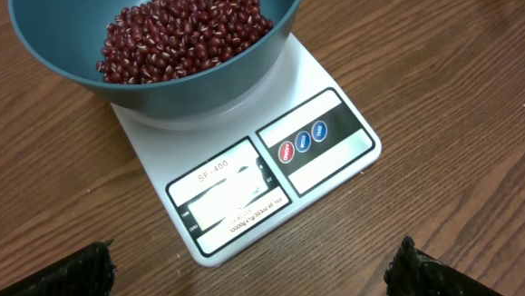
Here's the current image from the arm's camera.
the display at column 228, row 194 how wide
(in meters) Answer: I'd say 0.067 meters.
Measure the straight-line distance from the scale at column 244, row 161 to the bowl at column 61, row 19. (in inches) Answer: Roughly 5.9 inches.
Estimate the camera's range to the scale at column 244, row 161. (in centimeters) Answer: Looks like 20.5 centimeters.
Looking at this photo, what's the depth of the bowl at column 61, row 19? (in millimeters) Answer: Depth: 187 millimeters.
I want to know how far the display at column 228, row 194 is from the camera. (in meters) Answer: I'd say 0.198 meters.
